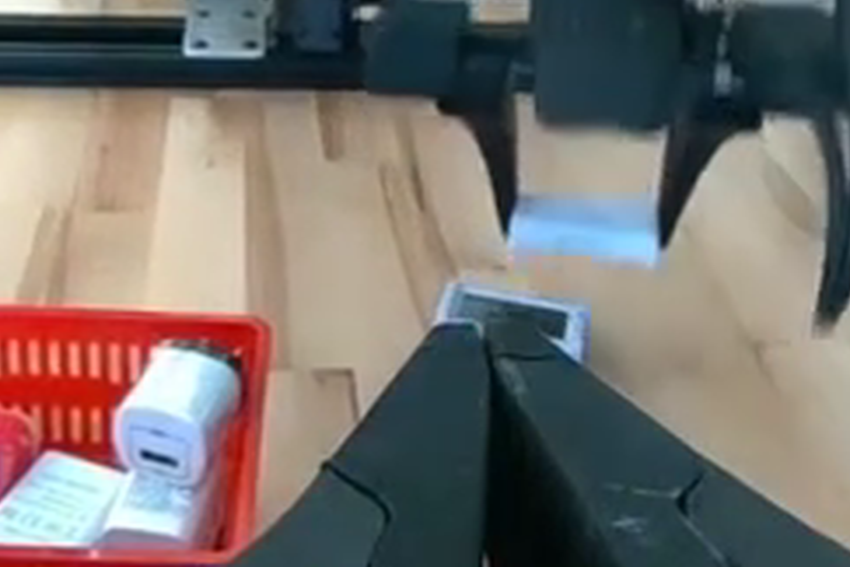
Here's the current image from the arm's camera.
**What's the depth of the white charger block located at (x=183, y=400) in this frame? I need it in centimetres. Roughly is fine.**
Estimated at 33 cm.

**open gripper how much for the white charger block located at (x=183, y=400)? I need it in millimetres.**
29 mm wide.

